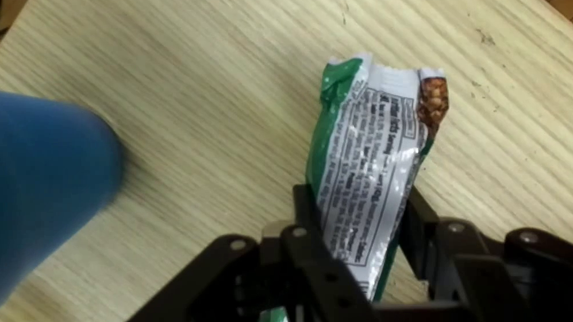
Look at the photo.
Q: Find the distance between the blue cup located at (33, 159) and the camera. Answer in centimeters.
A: Approx. 11.8cm.
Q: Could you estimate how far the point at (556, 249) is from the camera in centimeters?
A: Approx. 11.7cm.
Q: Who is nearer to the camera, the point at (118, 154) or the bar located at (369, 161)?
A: The bar located at (369, 161).
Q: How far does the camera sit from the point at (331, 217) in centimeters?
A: Approx. 15.3cm.
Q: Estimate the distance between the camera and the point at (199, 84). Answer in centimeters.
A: Approx. 19.6cm.
